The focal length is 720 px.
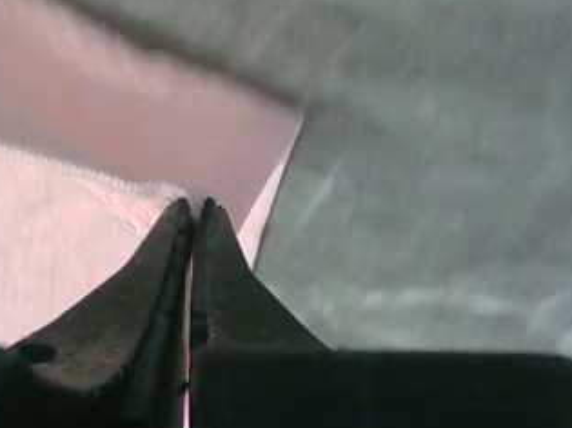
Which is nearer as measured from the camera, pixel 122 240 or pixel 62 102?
pixel 62 102

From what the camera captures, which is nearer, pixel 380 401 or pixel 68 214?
pixel 380 401

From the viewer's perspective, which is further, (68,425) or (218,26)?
(218,26)

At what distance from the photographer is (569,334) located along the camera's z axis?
23.9 cm

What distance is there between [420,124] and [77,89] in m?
0.099

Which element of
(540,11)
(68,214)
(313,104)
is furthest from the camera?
(68,214)

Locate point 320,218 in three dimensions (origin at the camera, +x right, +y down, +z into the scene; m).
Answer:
(0.010, 0.001, 0.224)

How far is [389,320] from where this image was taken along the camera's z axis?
24.6cm

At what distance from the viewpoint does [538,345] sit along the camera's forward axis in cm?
24.4

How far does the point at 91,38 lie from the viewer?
0.639ft

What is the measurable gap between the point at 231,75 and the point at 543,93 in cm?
8.3

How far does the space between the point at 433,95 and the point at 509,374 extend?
16.6cm

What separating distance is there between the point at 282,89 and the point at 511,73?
6.0 centimetres

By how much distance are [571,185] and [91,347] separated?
0.538 feet

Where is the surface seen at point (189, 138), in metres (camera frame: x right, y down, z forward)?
(-0.028, -0.022, 0.208)

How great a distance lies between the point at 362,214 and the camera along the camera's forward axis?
0.221 metres

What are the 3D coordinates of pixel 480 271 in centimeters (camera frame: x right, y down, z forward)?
(5.9, 1.7, 22.8)

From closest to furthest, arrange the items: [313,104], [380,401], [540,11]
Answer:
[380,401], [540,11], [313,104]

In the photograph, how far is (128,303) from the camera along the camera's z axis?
93 millimetres

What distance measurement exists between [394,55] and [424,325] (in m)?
0.098

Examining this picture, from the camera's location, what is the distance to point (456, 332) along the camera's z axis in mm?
245

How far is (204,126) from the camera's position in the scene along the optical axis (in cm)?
20.6

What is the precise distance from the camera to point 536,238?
21.8cm
